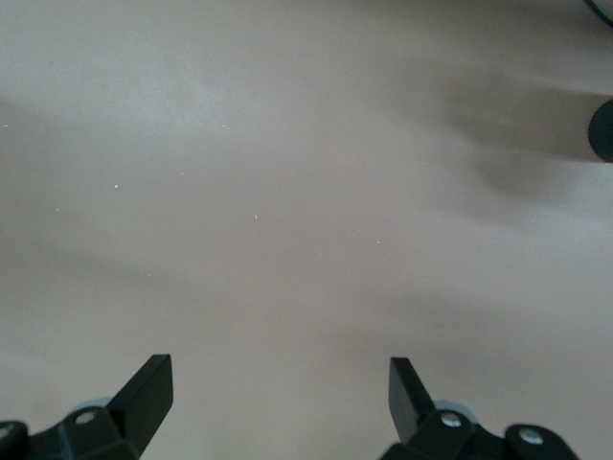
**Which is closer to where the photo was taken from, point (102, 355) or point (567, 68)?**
Point (567, 68).

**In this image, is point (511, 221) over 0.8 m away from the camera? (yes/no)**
No.

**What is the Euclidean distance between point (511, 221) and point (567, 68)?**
Roughly 0.23 m.

